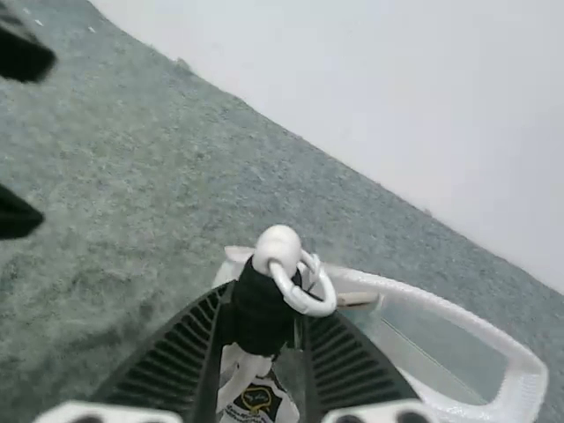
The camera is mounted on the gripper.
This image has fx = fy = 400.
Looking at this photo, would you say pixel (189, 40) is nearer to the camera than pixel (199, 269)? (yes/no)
no

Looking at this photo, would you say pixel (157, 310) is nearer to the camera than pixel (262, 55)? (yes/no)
yes

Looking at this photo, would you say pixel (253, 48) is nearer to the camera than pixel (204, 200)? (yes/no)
no

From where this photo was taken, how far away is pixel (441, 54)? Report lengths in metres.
0.411

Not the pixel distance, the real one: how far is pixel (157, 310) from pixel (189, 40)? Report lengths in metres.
0.448

